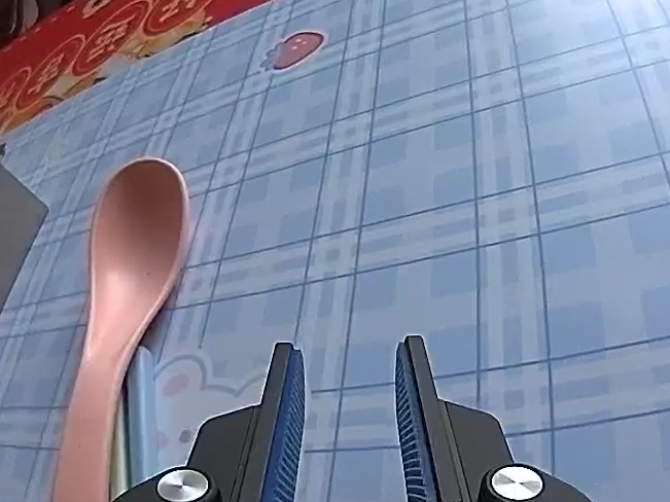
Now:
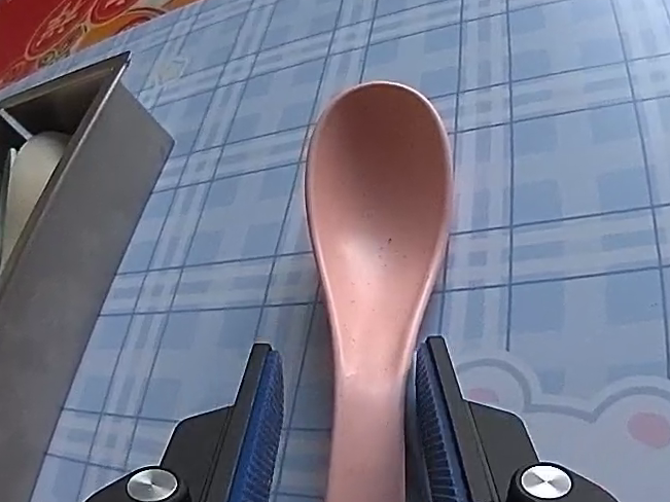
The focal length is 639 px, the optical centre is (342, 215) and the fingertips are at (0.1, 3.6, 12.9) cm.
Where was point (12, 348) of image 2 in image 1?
out of view
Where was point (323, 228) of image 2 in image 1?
[94, 267]
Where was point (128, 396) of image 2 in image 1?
out of view
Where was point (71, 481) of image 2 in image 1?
out of view
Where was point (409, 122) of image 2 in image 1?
[162, 187]
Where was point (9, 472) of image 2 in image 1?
out of view
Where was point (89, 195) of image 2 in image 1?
out of view
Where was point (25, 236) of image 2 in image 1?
out of view
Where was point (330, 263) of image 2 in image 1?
[94, 291]
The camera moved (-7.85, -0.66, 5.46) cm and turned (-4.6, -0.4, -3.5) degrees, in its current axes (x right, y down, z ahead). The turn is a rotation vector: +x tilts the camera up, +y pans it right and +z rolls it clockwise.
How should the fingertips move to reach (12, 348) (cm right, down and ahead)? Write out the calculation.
Same point in image 1: out of view, so can't triangulate
Depth ~ 16.6 cm
Right of the camera ~ -9.6 cm
Down from the camera ~ 3.9 cm
From the fingertips = (right, down, depth) - fingertips = (-9.6, 3.9, 16.6) - (0.1, 3.6, 12.9) = (-9.7, 0.3, 3.7) cm
Between the fingers? no
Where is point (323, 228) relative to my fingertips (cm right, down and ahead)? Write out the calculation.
Same point in image 1: (94, 267)
Lens distortion: too large to triangulate
Depth ~ 15.1 cm
Right of the camera = (x - centre x) * depth / focal length = (323 - 342) * 15.1 / 639 = -0.4 cm
Down from the camera = (y - centre y) * depth / focal length = (228 - 215) * 15.1 / 639 = 0.3 cm
From the fingertips = (right, down, depth) - fingertips = (-0.4, 0.3, 15.1) - (0.1, 3.6, 12.9) = (-0.5, -3.3, 2.2) cm
Between the fingers? no
